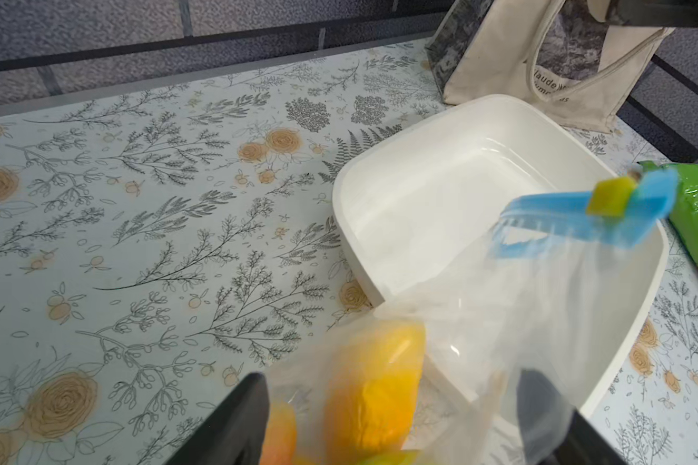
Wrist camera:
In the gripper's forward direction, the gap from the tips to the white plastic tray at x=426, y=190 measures 34 cm.
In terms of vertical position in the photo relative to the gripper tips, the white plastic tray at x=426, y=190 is further up.
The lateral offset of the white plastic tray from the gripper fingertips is 5 cm right.
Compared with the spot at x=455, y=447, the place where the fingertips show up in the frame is higher.
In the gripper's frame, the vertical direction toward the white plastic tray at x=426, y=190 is down.
